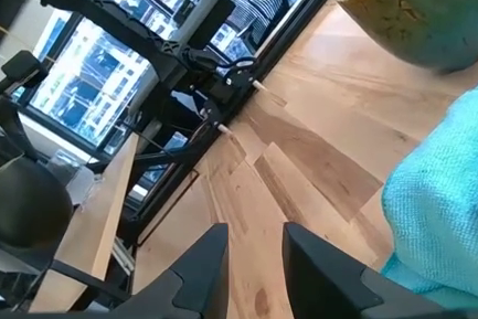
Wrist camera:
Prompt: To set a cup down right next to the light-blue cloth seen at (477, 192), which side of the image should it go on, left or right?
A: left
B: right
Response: B

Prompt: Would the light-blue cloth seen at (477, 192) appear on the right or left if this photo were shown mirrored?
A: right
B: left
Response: B

